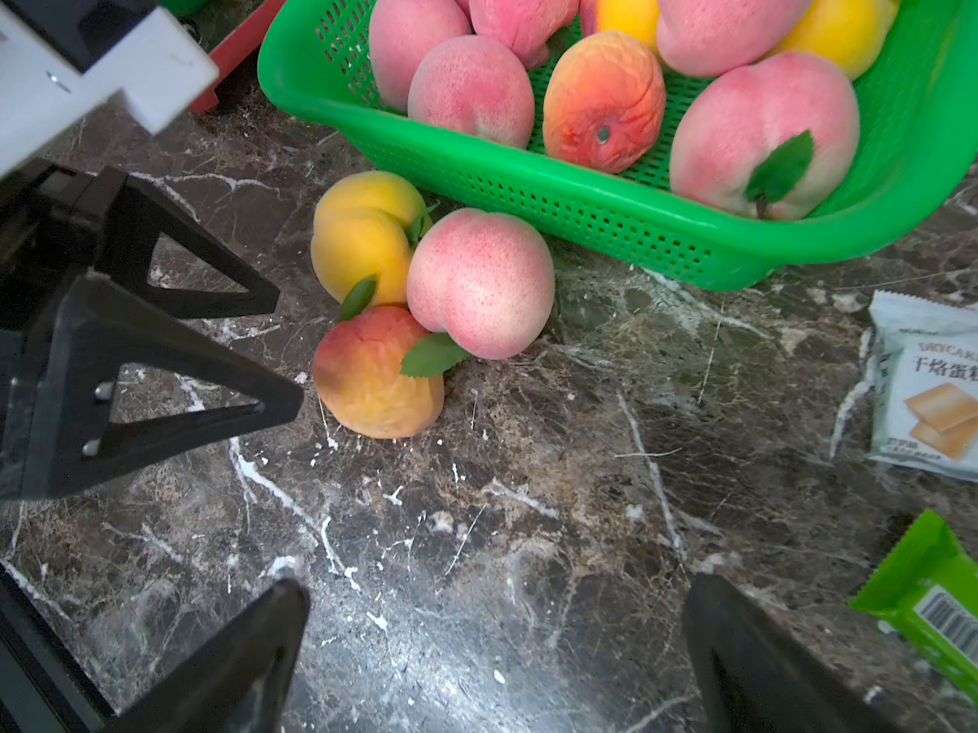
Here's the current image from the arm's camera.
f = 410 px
Q1. To put the bright green perforated plastic basket located at x=930, y=87 at the image centre by turning the camera, should the camera turn left or right?
A1. right

Q2. Holding the pale packet located at x=938, y=431 still, which way must the gripper be shifted, left or right as the camera sees it, to end up at the pale packet located at x=938, y=431?
A2. right

Q3. In a coordinate system for this image where y increases upward, would the green snack packet located at x=930, y=591 get a lower y value than the pale packet located at x=938, y=431?
A3. yes

Q4. Suppose the pink peach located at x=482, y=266 gets towed away from the pale packet located at x=938, y=431. Which side of the pink peach is at the back, left or right?
A4. right

Q5. If this photo were rotated 90 degrees clockwise, would the green snack packet located at x=930, y=591 end up nearer the bottom or top?
A5. bottom

Q6. Which edge of the image, left or right, should be trimmed inward to remove the green snack packet located at x=930, y=591 while keeping the pink peach?
A6. right

